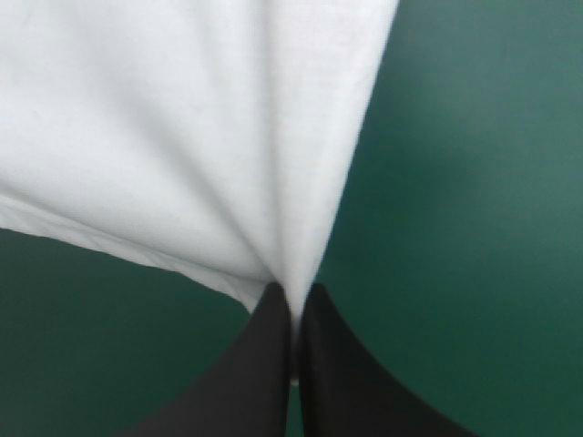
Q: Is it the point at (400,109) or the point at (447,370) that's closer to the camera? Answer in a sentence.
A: Between the point at (400,109) and the point at (447,370), the one more in the foreground is the point at (400,109).
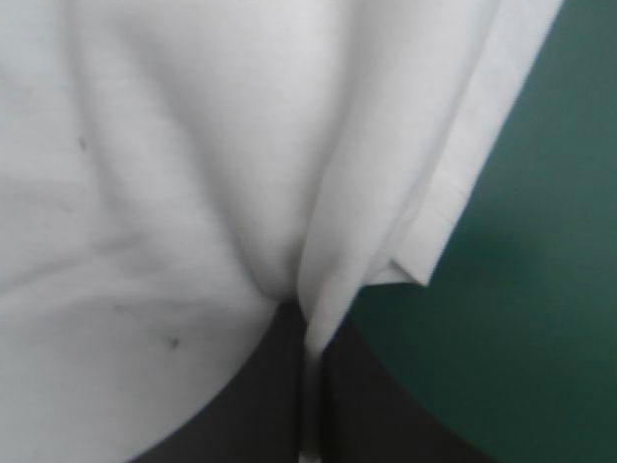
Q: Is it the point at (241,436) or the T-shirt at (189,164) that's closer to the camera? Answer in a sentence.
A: Between the point at (241,436) and the T-shirt at (189,164), the one more in the foreground is the point at (241,436).
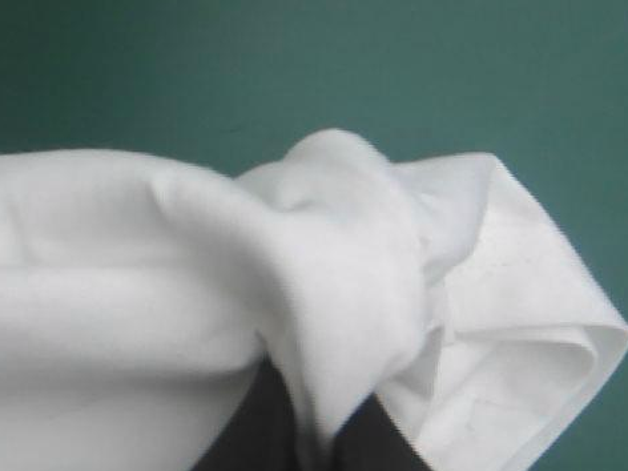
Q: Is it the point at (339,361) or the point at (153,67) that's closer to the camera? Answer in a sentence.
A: Between the point at (339,361) and the point at (153,67), the one more in the foreground is the point at (339,361).
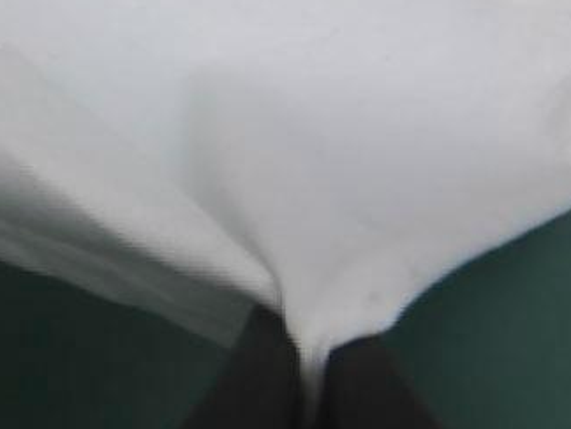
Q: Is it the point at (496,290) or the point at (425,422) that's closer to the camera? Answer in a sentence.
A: Between the point at (496,290) and the point at (425,422), the one more in the foreground is the point at (425,422).
